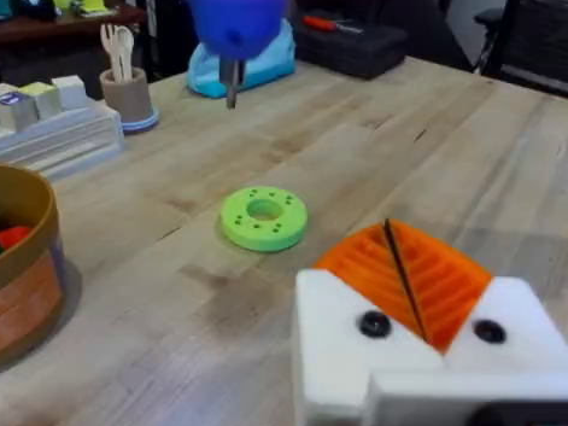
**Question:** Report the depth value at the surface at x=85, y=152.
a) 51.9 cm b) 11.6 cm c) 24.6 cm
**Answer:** a)

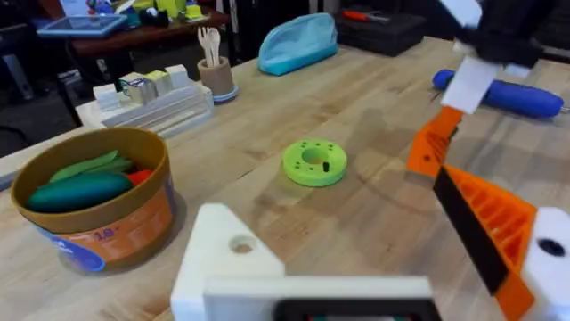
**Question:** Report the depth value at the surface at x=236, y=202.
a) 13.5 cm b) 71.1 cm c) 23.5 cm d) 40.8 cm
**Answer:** d)

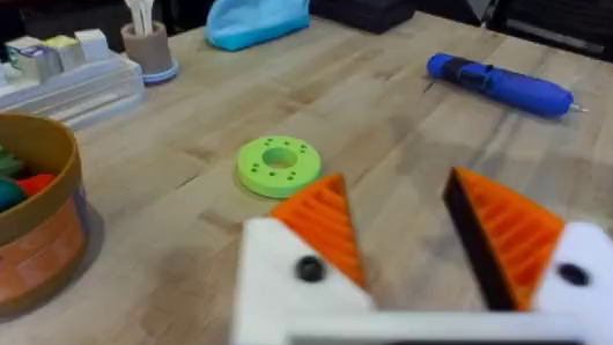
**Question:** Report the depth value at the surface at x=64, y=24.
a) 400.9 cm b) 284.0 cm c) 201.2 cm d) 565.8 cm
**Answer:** b)

